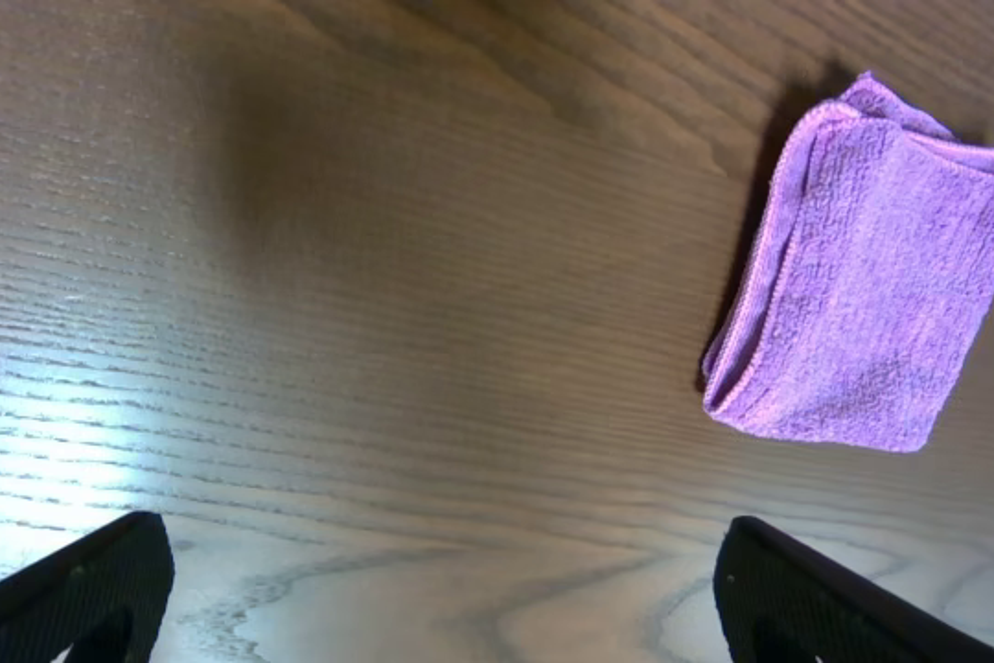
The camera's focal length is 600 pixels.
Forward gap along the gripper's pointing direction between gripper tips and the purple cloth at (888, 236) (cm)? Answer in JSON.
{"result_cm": 20}

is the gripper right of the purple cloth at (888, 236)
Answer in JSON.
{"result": false}

